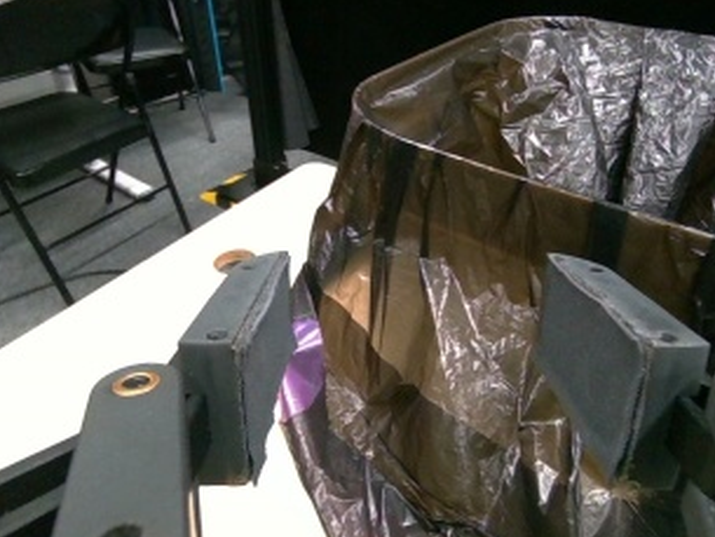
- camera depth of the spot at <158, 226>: 177.1 cm
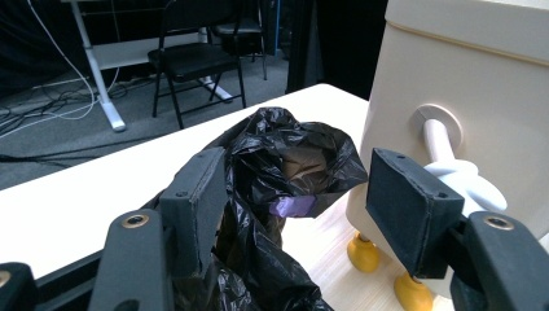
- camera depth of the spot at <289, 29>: 263.5 cm
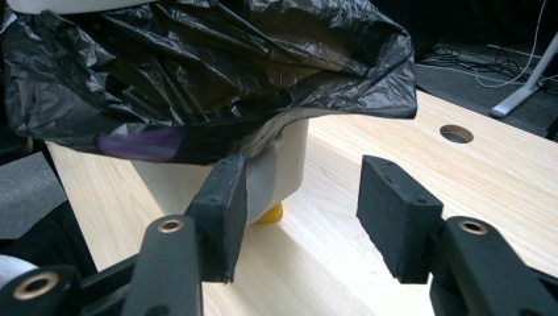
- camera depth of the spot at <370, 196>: 9.4 cm
